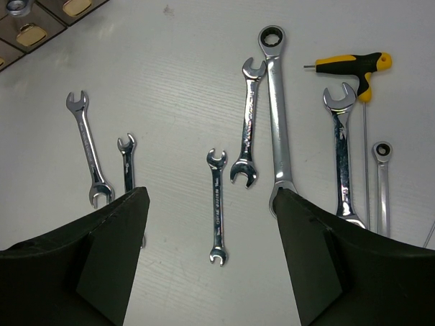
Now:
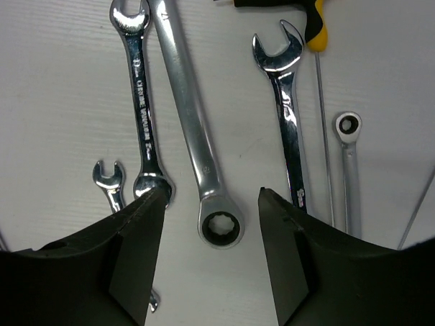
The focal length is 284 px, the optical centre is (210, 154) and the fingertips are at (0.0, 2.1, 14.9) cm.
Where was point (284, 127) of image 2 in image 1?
[338, 145]
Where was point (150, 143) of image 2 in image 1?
[248, 142]
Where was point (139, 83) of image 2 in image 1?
[249, 107]
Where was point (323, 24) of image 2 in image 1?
[369, 87]
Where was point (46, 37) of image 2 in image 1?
[202, 75]
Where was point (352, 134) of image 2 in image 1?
[385, 156]
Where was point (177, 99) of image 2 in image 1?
[271, 119]
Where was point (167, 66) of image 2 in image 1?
[269, 99]
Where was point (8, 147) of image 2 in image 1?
[159, 131]
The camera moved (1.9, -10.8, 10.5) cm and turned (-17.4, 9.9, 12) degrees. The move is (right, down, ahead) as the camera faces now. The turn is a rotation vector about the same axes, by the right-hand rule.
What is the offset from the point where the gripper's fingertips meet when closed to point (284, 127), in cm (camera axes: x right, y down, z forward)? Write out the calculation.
Same point in image 1: (338, 145)
Lens distortion: small
Without the rotation = (338, 145) rotated by (17.4, -9.9, -12) degrees = (276, 36)
Parallax in y = 36 - 127 = -91 px
Pixels from centre = 36 - 154 = -118 px
Depth = (focal length * move down - pixels from centre * move ahead) / parallax = (284 * (-10.8) - (-118) * 10.5) / (-91) = (-3067.2 - (-1239)) / (-91) = -1828.2 / (-91) = 20.1 cm
Right of the camera = (x - centre x) * depth / focal length = (284 - 210) * 20.1 / 284 = 5.2 cm
Down from the camera = (y - centre y) * depth / focal length = (127 - 154) * 20.1 / 284 = -1.9 cm
From the fingertips = (right, down, depth) - fingertips = (5.2, -1.9, 20.1) - (0.0, 2.1, 14.9) = (5.2, -4.0, 5.2) cm
If I closed now, would that point be between the fingertips? no
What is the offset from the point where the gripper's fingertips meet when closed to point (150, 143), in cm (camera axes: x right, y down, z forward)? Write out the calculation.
Same point in image 1: (248, 142)
Lens distortion: small
Without the rotation = (248, 142) rotated by (17.4, -9.9, -12) degrees = (187, 50)
Parallax in y = 50 - 143 = -93 px
Pixels from centre = 50 - 154 = -104 px
Depth = (focal length * move down - pixels from centre * move ahead) / parallax = (284 * (-10.8) - (-104) * 10.5) / (-93) = (-3067.2 - (-1092)) / (-93) = -1975.2 / (-93) = 21.2 cm
Right of the camera = (x - centre x) * depth / focal length = (150 - 210) * 21.2 / 284 = -4.5 cm
Down from the camera = (y - centre y) * depth / focal length = (143 - 154) * 21.2 / 284 = -0.8 cm
From the fingertips = (right, down, depth) - fingertips = (-4.5, -0.8, 21.2) - (0.0, 2.1, 14.9) = (-4.5, -2.9, 6.3) cm
If I closed now, would that point be between the fingertips? no
